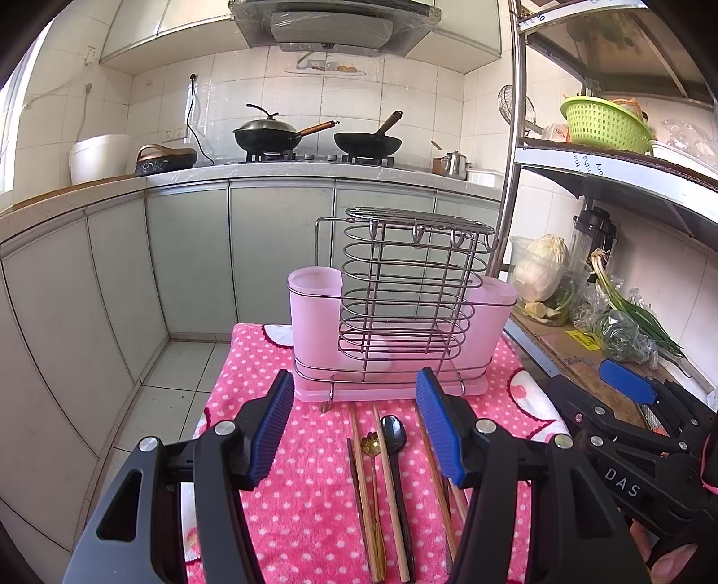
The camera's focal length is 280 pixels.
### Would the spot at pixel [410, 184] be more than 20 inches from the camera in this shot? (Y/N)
Y.

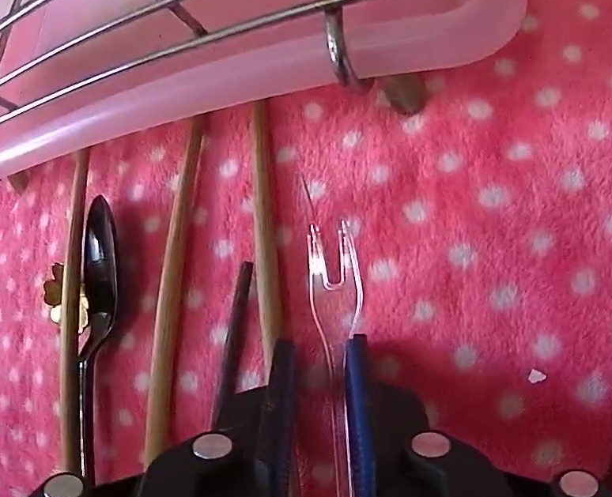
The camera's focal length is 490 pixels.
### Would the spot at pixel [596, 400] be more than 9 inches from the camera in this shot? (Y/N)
N.

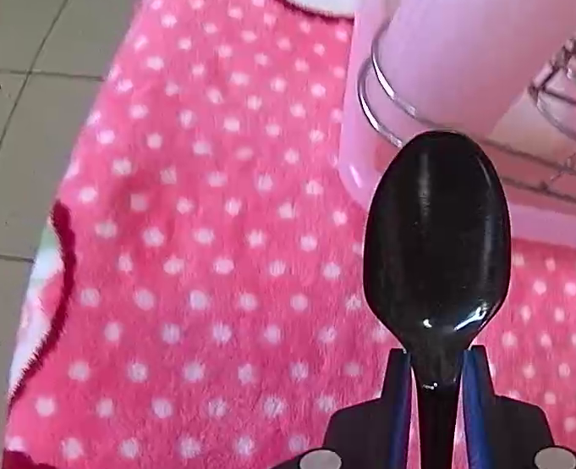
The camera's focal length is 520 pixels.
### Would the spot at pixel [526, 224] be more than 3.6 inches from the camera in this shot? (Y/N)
Y.

